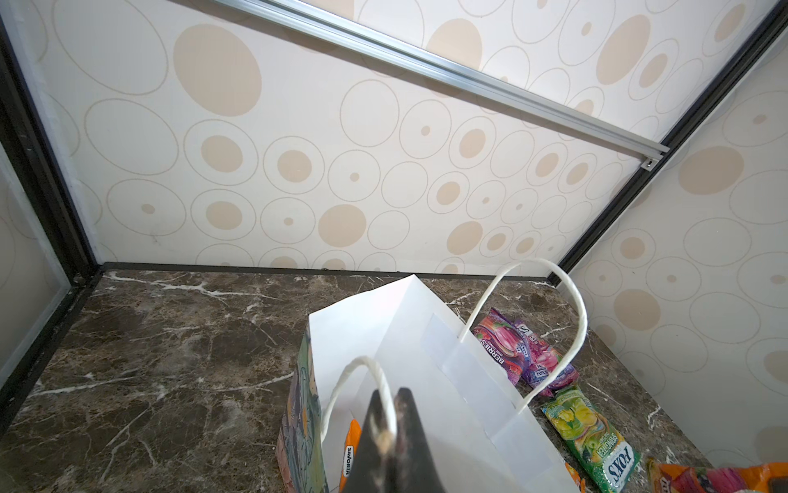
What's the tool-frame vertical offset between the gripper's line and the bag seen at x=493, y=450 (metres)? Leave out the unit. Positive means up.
-0.148
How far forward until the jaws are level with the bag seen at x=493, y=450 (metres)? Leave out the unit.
0.066
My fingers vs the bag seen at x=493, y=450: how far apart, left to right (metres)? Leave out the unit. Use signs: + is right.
+0.085
